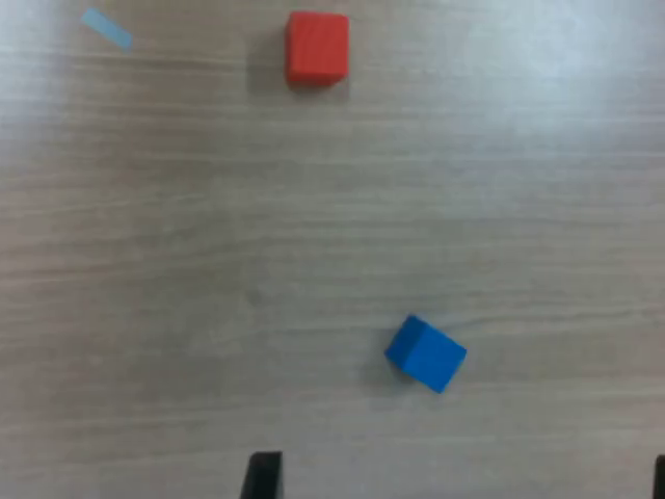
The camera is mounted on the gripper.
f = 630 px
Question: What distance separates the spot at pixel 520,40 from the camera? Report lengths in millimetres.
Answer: Approximately 327 mm.

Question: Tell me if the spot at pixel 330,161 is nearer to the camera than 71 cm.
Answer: Yes.

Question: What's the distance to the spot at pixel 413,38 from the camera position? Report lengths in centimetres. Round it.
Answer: Approximately 31 cm.

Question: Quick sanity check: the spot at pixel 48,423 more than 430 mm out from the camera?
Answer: No.

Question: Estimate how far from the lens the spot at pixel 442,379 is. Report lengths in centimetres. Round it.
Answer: Approximately 31 cm.

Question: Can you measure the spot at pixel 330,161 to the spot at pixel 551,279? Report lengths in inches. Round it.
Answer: Approximately 5 in.

